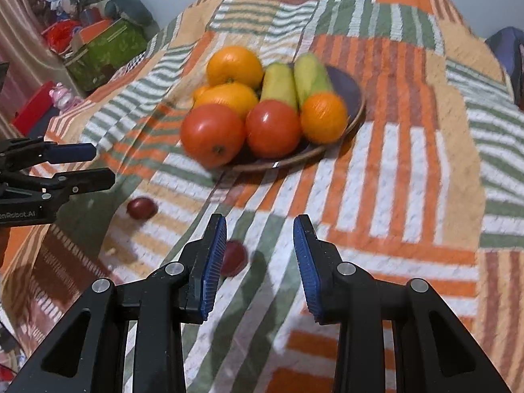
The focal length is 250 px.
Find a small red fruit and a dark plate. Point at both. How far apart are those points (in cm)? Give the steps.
Small red fruit: pixel (272, 123), depth ~ 18.0 cm
Dark plate: pixel (345, 85), depth ~ 23.2 cm
Gap in the image plane ~ 9.3 cm
Depth gap = 23.2 - 18.0 = 5.2 cm
Distance = sqrt(gap in the image plane**2 + depth gap**2) = sqrt(9.3**2 + 5.2**2) = 10.7 cm
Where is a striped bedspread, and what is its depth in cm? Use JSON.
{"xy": [441, 190], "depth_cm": 14.0}
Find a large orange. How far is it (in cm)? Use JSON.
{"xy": [234, 62], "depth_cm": 25.6}
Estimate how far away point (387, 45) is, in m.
0.278
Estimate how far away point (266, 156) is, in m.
0.190
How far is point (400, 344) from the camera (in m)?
0.052
